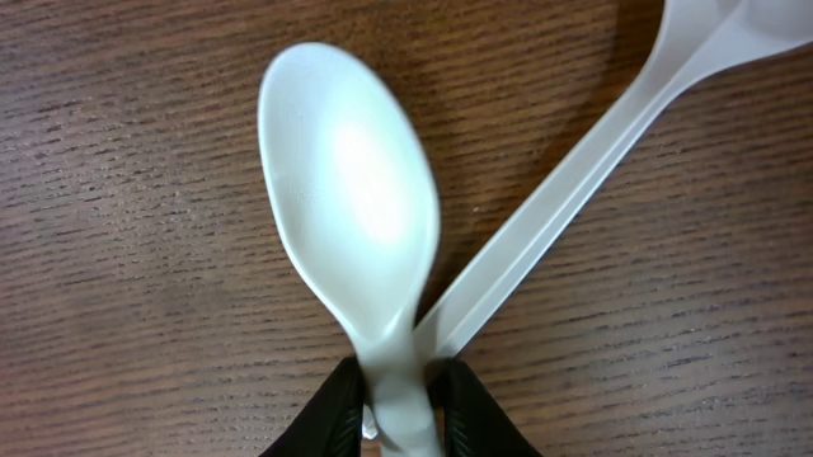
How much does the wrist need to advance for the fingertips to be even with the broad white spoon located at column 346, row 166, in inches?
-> 0.3 inches
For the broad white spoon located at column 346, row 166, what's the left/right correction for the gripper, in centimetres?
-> Left 1.1 centimetres
